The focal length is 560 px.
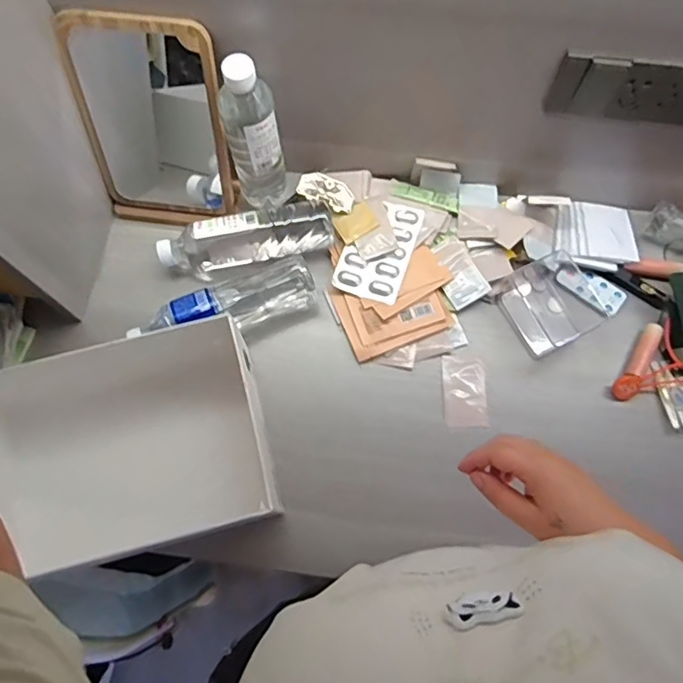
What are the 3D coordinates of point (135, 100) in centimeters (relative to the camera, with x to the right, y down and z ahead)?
(-28.2, -33.0, 76.2)

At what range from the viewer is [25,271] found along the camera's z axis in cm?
57.0

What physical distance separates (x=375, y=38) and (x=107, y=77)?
344 millimetres

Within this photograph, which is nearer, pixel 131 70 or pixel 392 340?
pixel 392 340

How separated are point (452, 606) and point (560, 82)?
496mm

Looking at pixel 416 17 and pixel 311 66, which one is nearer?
pixel 416 17

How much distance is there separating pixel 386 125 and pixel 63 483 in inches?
22.83

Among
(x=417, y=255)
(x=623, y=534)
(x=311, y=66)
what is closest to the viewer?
(x=623, y=534)

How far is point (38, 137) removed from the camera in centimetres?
55.9

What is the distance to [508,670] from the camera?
266 mm

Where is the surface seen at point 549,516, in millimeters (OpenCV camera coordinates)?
(164, 138, 438)

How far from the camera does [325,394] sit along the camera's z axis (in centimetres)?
66.1

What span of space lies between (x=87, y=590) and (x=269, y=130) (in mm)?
612

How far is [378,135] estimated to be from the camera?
2.296 ft

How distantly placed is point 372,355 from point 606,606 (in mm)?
412

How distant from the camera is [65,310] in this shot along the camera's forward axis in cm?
66.3

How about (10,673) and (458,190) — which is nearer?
(10,673)

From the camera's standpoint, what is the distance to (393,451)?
2.130 ft

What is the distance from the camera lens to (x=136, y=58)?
75.6cm

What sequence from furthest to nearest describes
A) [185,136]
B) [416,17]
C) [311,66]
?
[185,136] → [311,66] → [416,17]

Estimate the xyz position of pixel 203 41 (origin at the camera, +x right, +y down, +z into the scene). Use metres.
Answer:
(-0.137, -0.298, 0.552)

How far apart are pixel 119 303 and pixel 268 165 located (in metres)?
0.26

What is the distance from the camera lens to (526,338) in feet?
2.25
